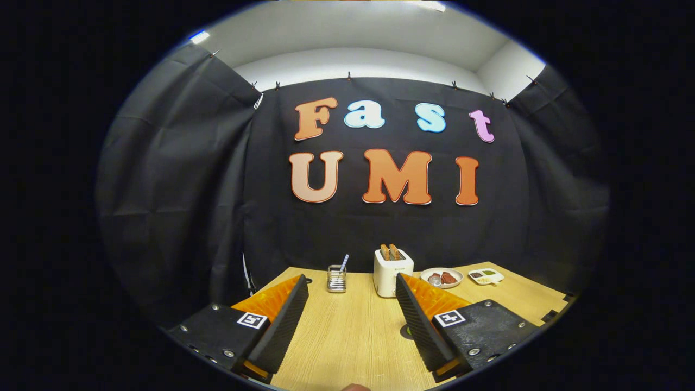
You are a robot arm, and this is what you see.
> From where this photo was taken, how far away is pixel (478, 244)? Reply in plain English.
Estimated at 804 mm.
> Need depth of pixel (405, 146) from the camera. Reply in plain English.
It's 857 mm away.
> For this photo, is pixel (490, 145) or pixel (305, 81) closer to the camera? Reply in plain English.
Pixel (490, 145) is closer to the camera.
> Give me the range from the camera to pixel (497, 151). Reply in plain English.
Pixel (497, 151) sits about 818 mm away.
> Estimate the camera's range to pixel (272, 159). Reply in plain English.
Close to 928 mm.
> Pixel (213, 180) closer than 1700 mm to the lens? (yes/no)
yes
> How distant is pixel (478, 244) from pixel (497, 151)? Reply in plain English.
About 690 mm, straight-line.
